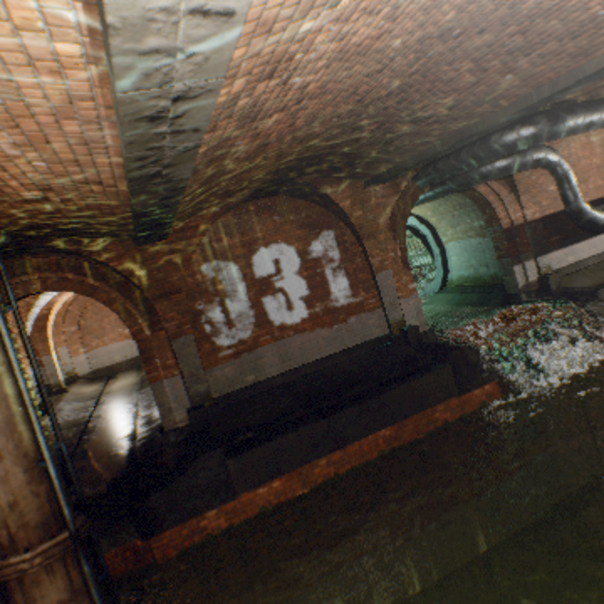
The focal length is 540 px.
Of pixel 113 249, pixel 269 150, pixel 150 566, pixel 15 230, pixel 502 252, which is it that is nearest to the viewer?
pixel 269 150

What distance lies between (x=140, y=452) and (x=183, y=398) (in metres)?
1.99

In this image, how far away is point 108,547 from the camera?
32.9 ft

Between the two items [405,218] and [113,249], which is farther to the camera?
[405,218]

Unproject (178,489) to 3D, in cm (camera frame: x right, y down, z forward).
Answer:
(-210, 328, 1011)

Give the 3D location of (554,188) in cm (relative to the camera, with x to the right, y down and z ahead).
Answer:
(760, -340, 1505)

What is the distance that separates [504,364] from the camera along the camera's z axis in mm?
11897

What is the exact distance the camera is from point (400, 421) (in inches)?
446

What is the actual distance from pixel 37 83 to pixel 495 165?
10723 millimetres

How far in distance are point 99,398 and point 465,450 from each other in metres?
17.1

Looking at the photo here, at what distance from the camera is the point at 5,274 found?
28.1ft

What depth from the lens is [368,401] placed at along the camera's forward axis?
435 inches

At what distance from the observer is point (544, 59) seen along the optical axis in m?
5.50

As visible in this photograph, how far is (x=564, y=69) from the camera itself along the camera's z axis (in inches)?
228

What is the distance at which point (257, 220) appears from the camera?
1279cm

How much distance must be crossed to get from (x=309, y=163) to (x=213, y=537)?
696cm

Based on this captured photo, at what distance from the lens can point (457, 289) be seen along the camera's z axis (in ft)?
62.8

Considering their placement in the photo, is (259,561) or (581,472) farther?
(581,472)

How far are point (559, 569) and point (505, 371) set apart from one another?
429cm

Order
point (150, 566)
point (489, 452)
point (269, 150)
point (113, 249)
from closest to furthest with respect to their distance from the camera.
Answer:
point (269, 150) < point (150, 566) < point (113, 249) < point (489, 452)

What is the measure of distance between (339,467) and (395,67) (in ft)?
26.6

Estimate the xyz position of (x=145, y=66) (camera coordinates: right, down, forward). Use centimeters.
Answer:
(-71, -111, 258)

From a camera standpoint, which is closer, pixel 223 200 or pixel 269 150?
pixel 269 150
